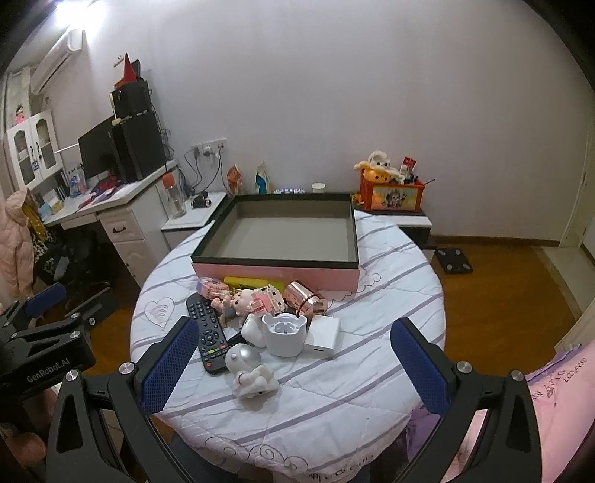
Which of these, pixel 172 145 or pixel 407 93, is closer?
pixel 407 93

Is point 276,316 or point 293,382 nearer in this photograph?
point 293,382

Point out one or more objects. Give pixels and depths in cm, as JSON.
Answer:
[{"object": "pink box", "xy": [275, 273], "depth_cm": 35.8}, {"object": "yellow bar", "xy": [247, 281], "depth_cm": 36.8}, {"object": "copper cylinder", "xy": [301, 295], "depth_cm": 31.4}, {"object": "white cup-like holder", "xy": [285, 334], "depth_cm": 26.2}, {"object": "round table", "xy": [391, 297], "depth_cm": 33.6}, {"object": "small doll", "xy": [238, 301], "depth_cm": 31.3}]

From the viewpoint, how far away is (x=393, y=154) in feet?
3.804

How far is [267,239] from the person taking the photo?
0.481 m

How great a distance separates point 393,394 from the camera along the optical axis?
0.219 metres

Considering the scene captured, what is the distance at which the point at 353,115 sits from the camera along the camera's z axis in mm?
1055

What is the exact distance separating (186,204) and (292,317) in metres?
1.298

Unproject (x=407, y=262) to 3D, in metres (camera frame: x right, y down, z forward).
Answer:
(0.213, 0.014, 0.391)

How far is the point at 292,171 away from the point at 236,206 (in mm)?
854

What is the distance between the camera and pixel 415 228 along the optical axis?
1.047 m

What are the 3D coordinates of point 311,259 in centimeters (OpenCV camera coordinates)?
(3.4, 0.9, 42.2)

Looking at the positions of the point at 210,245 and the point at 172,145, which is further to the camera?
the point at 172,145

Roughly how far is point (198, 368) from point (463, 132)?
1650mm

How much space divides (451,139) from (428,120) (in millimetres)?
198

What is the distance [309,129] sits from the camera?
1.133 m

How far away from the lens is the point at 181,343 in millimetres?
89

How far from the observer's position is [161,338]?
0.308 m
